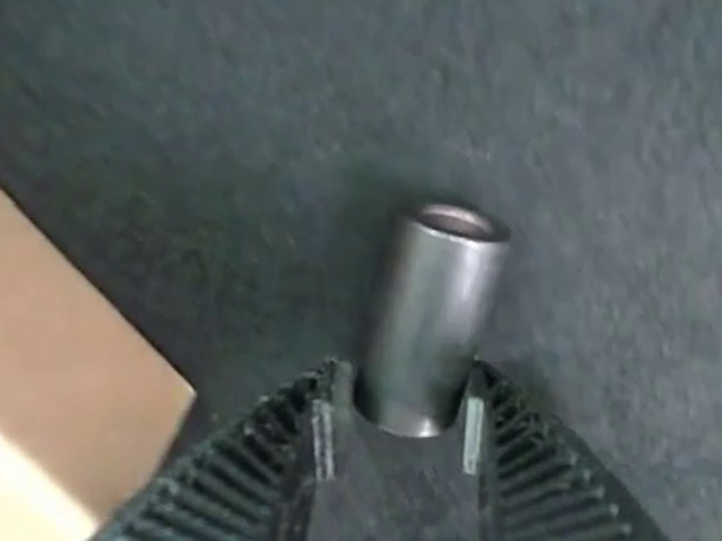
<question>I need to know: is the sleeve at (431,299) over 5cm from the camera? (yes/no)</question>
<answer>yes</answer>
